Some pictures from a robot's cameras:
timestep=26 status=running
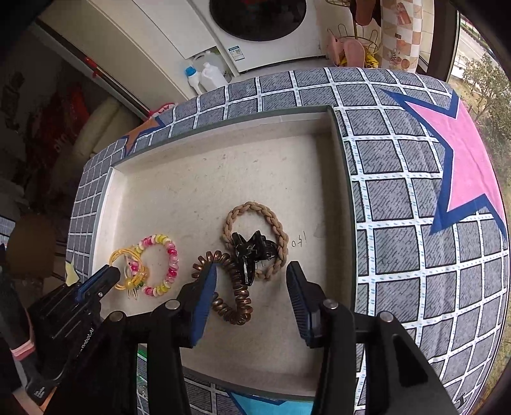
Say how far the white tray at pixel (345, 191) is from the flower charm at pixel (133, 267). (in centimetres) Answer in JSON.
{"result_cm": 21.5}
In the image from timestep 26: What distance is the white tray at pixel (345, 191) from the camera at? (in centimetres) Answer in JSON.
{"result_cm": 11.6}
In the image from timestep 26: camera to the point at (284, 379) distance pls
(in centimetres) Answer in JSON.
{"result_cm": 11.4}
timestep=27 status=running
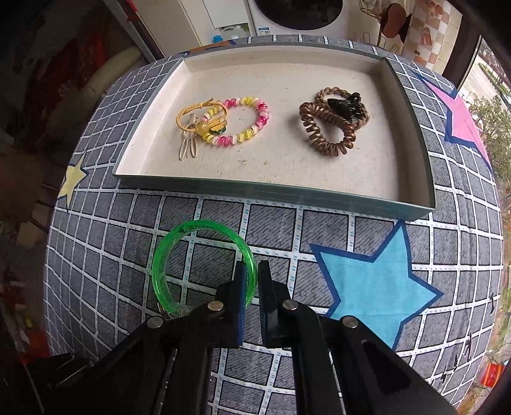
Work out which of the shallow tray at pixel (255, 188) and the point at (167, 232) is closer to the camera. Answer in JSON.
{"result": "shallow tray at pixel (255, 188)"}
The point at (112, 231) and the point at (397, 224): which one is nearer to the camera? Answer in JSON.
{"result": "point at (397, 224)"}
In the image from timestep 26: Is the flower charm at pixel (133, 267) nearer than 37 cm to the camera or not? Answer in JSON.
{"result": true}
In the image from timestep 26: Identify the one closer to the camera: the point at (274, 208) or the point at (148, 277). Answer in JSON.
{"result": "point at (274, 208)"}
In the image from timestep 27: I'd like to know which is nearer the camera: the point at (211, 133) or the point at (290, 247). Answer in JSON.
{"result": "point at (290, 247)"}
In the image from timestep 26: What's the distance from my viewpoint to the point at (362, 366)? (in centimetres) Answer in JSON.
{"result_cm": 9.7}
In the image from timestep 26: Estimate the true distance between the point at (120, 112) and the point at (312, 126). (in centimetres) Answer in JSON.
{"result_cm": 128.5}
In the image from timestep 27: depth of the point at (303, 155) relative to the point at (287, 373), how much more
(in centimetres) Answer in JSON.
{"result_cm": 4.0}
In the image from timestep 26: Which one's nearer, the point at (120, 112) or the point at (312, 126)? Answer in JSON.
{"result": "point at (312, 126)"}
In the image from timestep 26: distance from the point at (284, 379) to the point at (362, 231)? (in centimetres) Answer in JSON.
{"result_cm": 13.1}
